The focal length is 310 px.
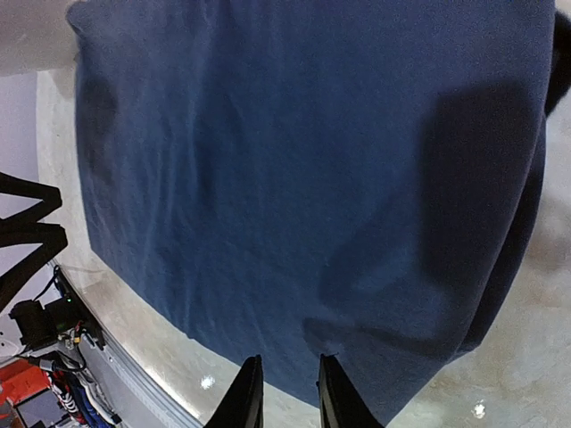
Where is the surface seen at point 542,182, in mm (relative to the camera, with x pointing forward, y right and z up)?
(93, 105, 13)

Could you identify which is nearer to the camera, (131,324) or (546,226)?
(546,226)

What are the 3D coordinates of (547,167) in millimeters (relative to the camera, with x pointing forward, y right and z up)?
(91, 106, 19)

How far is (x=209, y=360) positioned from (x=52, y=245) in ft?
0.564

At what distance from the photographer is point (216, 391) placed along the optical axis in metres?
0.265

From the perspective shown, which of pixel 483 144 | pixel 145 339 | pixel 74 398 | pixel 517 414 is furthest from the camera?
pixel 74 398

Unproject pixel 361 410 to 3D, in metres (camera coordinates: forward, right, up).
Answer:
(0.060, 0.018, -0.047)

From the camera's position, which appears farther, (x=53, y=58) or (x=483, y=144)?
(x=53, y=58)

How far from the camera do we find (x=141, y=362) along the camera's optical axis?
1.187 ft

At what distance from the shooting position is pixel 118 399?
56.8 cm

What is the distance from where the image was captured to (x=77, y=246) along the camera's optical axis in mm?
389

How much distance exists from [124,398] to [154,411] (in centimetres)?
17.3

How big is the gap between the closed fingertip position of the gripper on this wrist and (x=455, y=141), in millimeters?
99

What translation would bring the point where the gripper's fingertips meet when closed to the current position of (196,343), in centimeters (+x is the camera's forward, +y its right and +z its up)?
(16.2, -8.4, -6.8)

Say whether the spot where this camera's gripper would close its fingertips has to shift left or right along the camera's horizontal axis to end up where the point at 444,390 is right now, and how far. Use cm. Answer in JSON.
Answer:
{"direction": "right", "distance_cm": 8.9}

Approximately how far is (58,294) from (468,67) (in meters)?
0.796

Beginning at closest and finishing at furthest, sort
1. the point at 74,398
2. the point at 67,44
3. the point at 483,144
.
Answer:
the point at 483,144 < the point at 67,44 < the point at 74,398

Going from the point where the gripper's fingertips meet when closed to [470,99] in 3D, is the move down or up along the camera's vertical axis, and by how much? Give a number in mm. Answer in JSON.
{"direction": "up", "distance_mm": 94}

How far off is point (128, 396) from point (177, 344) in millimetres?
383

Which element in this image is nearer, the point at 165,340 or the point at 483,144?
the point at 483,144

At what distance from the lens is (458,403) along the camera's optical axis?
0.134m

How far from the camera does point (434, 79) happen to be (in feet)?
0.314

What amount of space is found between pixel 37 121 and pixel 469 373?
0.676m

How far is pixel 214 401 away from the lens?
0.275 metres

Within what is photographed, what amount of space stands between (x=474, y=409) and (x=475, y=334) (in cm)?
6.3

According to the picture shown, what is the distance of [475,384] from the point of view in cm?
12.7

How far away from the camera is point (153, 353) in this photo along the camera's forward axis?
0.322 meters
